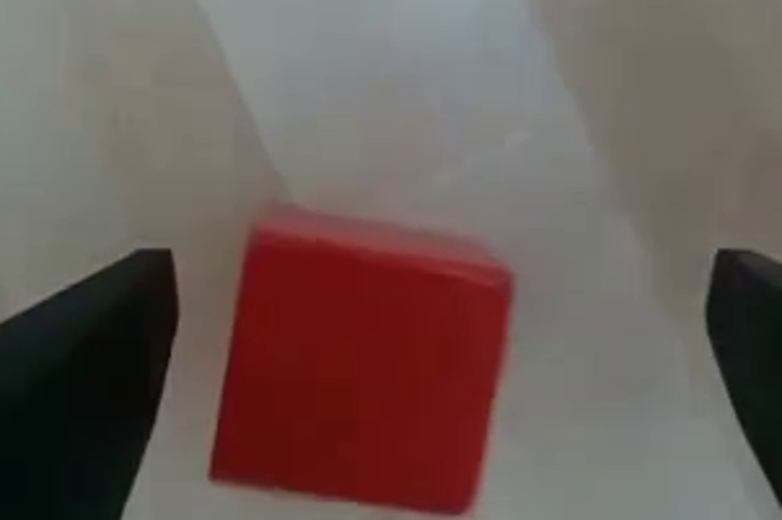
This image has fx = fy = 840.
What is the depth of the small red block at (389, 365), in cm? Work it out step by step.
True size ≈ 2.9 cm
Opposite edges: (232, 341), (498, 383)
Apparent size = √((498 − 232)² + (383 − 341)²) = 269 px
Depth = focal length × true size ÷ apparent size = 840 × 2.9 ÷ 269 = 9.1 cm
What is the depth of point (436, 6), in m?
0.123
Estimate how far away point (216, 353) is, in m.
0.123
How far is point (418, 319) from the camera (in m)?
0.089
